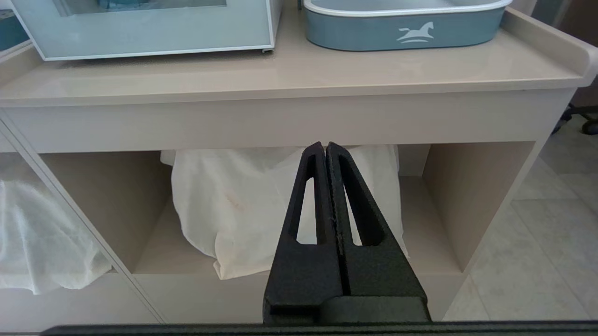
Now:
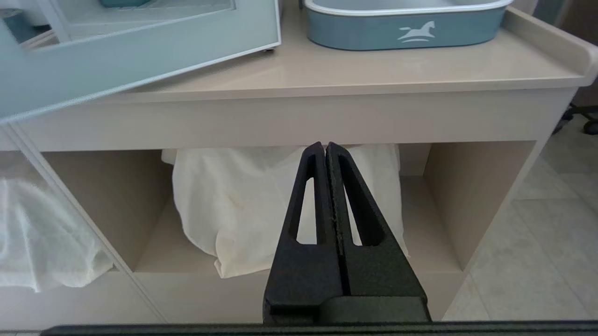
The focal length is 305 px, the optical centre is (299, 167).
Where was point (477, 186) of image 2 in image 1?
[477, 187]
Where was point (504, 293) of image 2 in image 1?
[504, 294]
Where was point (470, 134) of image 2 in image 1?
[469, 135]
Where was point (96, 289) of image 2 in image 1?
[95, 291]
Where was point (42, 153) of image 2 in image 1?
[39, 154]
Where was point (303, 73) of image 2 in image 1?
[302, 74]
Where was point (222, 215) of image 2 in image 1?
[221, 216]
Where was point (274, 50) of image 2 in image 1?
[272, 51]
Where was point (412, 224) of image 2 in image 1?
[411, 225]
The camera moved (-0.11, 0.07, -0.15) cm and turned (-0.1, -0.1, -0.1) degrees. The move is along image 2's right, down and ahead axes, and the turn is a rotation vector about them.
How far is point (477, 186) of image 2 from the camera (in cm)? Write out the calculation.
In image 1: (477, 187)
Lens distortion: small
Without the rotation = (477, 187) rotated by (0.1, 0.1, 0.1) degrees = (478, 187)
Disparity in x = 478 - 477 = 1 px, too small to triangulate
Depth by eye ~ 64.2 cm
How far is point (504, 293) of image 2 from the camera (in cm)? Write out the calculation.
In image 1: (504, 294)
Lens distortion: small
Without the rotation = (504, 294) rotated by (0.1, 0.1, 0.1) degrees = (504, 294)
Disparity in y = 294 - 293 = 1 px, too small to triangulate
Depth by eye ~ 106.6 cm
